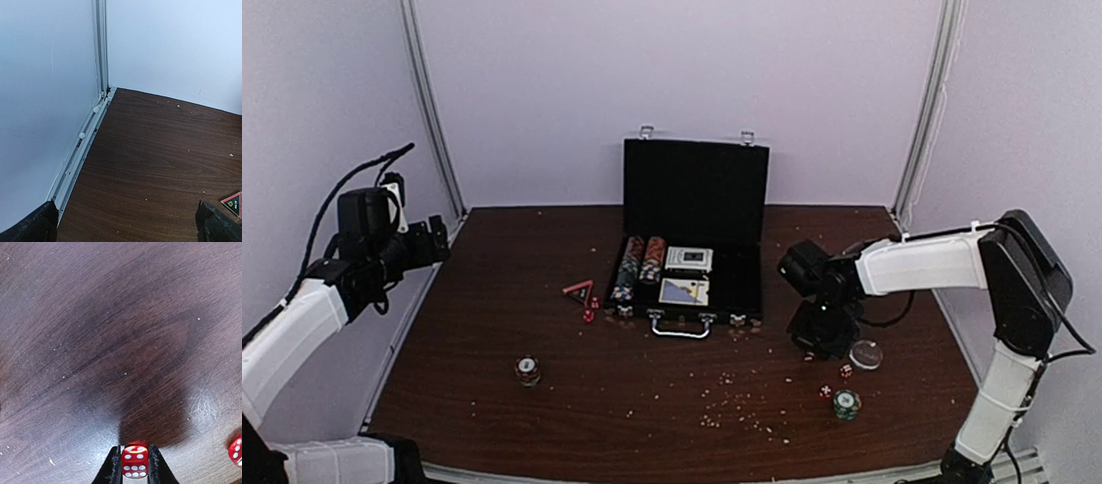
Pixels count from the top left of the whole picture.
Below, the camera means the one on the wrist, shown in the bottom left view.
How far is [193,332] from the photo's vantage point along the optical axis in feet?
0.263

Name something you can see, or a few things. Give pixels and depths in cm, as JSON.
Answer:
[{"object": "red die", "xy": [135, 460], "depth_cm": 8.5}]

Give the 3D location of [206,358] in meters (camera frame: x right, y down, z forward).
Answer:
(0.045, -0.002, 0.081)

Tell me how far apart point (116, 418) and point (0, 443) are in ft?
0.404

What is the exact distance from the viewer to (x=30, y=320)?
0.302 ft

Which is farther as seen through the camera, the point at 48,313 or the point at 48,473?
the point at 48,473

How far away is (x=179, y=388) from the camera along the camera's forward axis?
0.087 metres

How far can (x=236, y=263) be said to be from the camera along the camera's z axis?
6.8 centimetres

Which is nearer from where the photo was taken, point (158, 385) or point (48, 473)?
point (158, 385)

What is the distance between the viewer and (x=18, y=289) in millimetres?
90

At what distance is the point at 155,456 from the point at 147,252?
0.105 meters

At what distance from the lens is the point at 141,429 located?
95 millimetres

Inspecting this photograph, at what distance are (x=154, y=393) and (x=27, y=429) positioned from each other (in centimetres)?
9.7

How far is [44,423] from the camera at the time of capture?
105 mm

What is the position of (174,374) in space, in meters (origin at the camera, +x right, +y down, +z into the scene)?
(0.027, 0.006, 0.086)

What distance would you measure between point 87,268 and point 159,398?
81mm

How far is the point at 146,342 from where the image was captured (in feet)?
0.278
